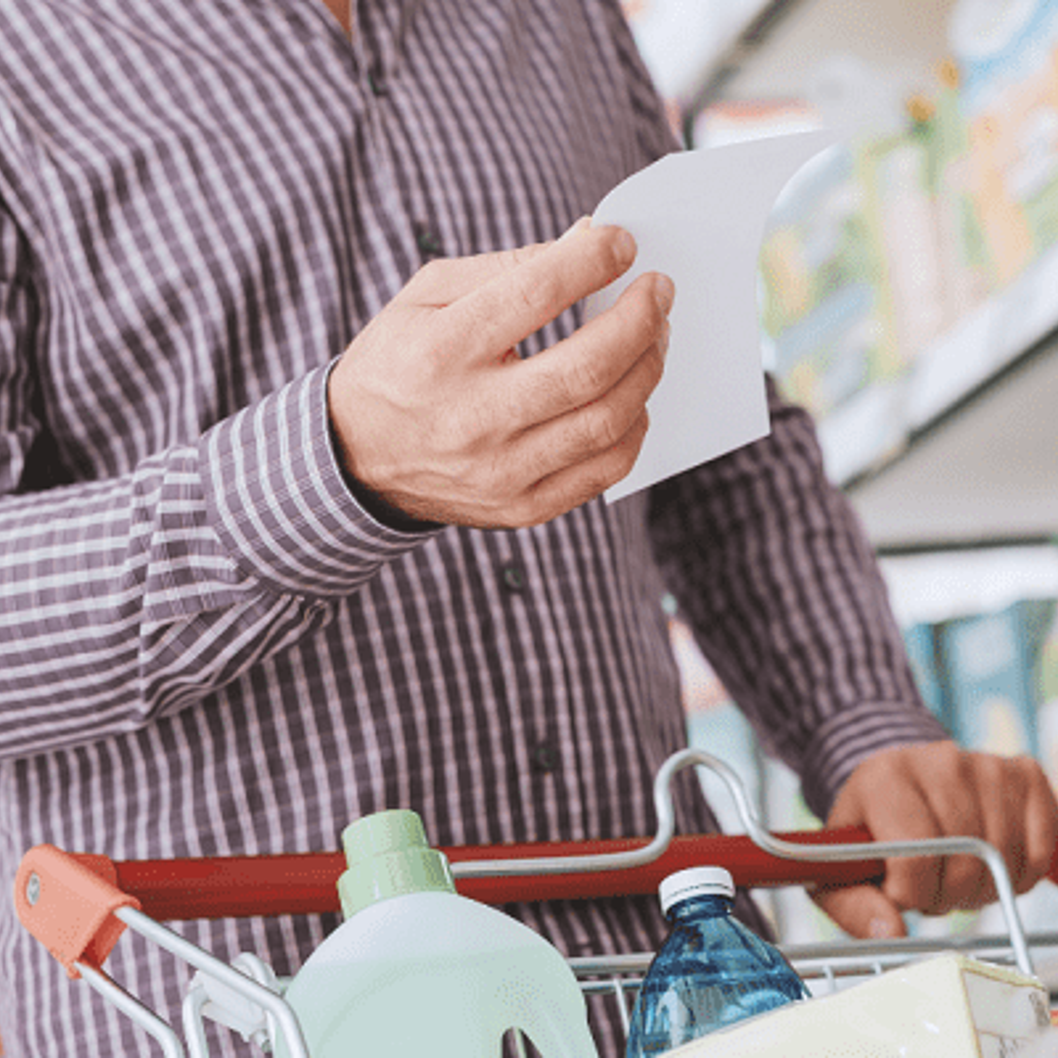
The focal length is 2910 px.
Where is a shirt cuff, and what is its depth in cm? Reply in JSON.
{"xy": [292, 498], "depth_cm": 129.3}
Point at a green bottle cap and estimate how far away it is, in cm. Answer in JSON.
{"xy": [390, 860], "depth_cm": 119.4}
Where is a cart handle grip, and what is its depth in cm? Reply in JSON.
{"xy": [318, 874], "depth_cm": 130.2}
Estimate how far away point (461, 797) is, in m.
1.447
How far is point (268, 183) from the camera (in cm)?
149.1
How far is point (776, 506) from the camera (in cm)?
170.4
